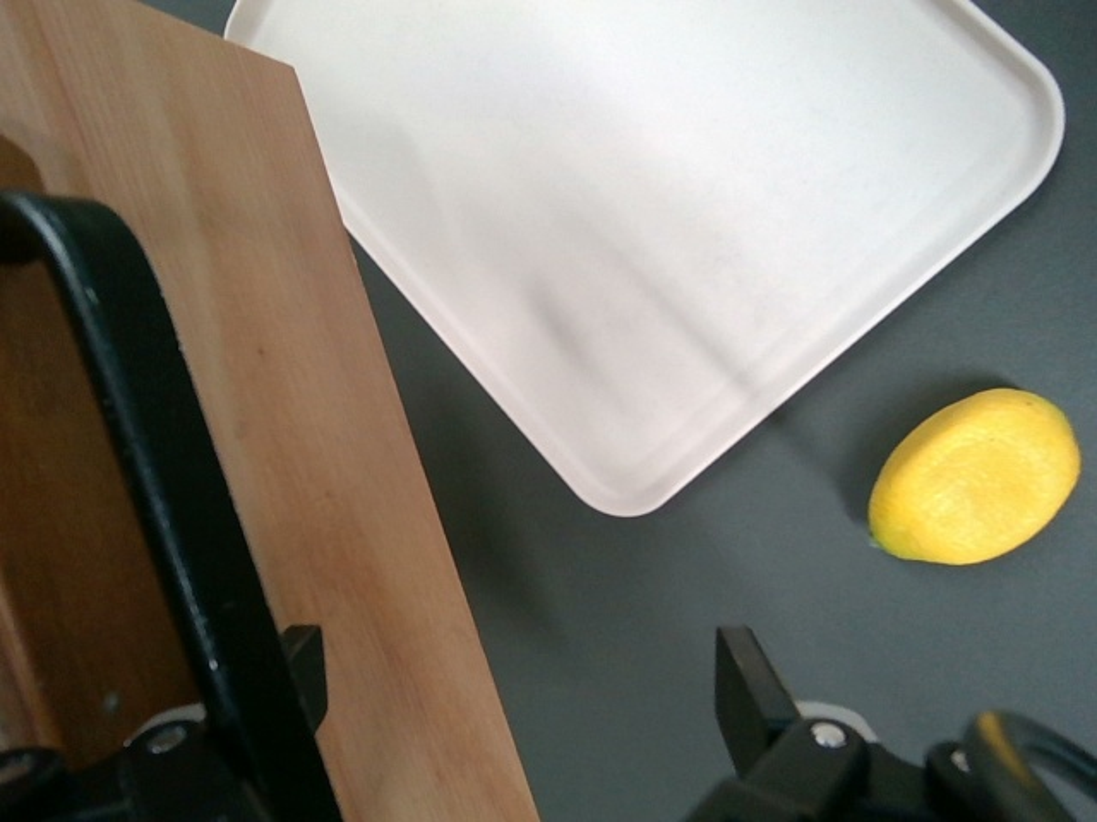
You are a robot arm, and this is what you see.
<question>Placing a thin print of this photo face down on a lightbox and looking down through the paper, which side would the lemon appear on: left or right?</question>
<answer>Left.</answer>
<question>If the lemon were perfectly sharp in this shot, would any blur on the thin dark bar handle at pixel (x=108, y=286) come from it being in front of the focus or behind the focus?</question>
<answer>In front of the focus.</answer>
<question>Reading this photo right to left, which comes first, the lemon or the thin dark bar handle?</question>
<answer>The lemon.</answer>
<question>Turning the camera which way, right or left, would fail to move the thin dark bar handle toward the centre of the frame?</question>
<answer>Right.</answer>
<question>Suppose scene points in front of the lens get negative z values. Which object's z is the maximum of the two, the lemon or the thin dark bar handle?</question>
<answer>The thin dark bar handle.</answer>
